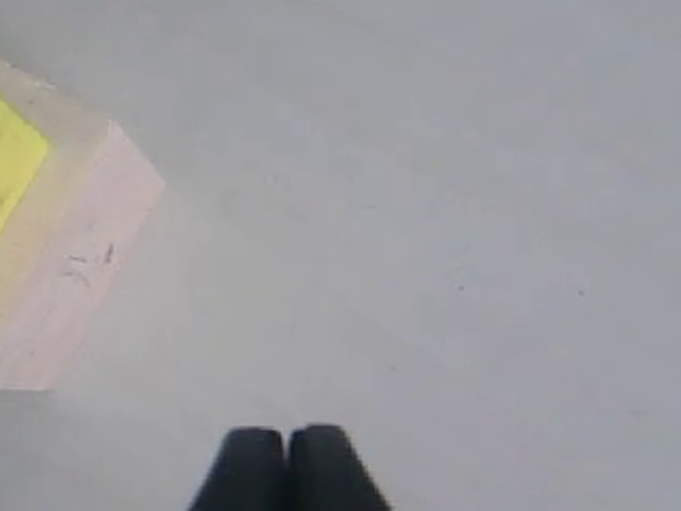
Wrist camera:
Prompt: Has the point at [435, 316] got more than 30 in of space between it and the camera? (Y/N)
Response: N

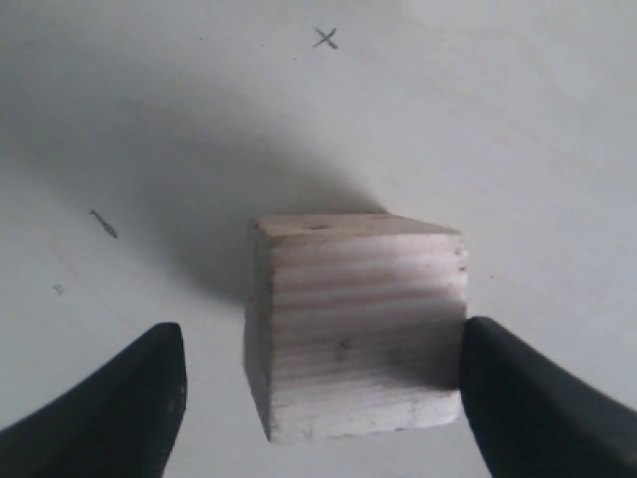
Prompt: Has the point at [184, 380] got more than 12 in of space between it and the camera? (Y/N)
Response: N

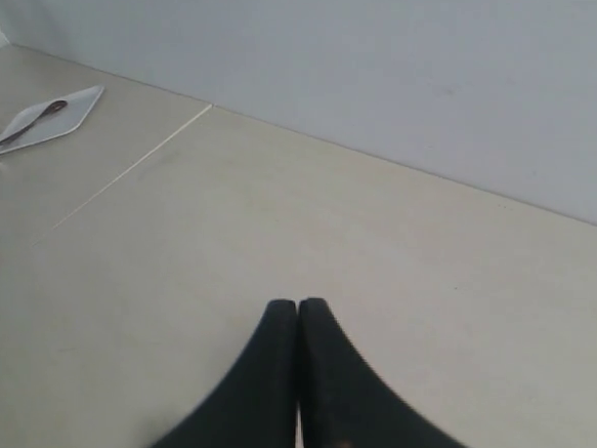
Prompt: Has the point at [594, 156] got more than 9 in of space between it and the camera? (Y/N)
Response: Y

